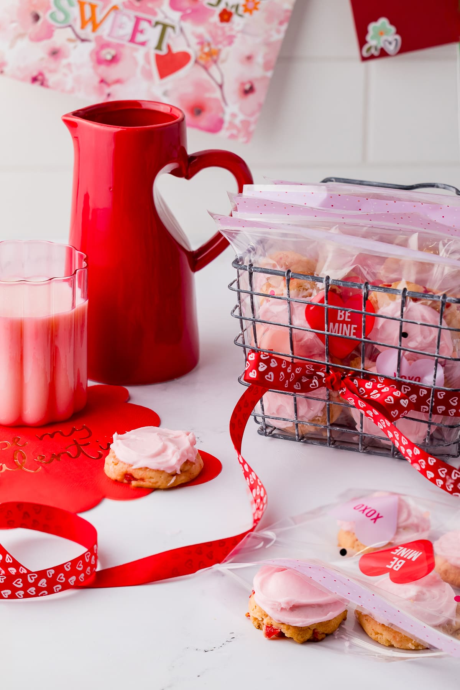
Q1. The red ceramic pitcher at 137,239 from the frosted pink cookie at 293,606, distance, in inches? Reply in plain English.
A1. Measured in 3D, the distance from the red ceramic pitcher at 137,239 to the frosted pink cookie at 293,606 is 14.3 inches.

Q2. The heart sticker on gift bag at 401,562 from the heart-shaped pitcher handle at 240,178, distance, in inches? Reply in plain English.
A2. Measured in 3D, the distance from the heart sticker on gift bag at 401,562 to the heart-shaped pitcher handle at 240,178 is 15.4 inches.

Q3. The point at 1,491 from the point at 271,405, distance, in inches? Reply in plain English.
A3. Measured in 3D, the distance from the point at 1,491 to the point at 271,405 is 8.3 inches.

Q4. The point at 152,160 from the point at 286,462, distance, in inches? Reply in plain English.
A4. Measured in 3D, the distance from the point at 152,160 to the point at 286,462 is 10.4 inches.

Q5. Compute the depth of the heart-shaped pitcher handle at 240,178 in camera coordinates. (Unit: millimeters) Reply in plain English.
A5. Seen from the camera, the heart-shaped pitcher handle at 240,178 lies at a depth of 956 millimeters.

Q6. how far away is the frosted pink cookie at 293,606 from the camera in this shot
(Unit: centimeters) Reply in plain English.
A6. The distance between the lens and the frosted pink cookie at 293,606 is 67.2 centimeters.

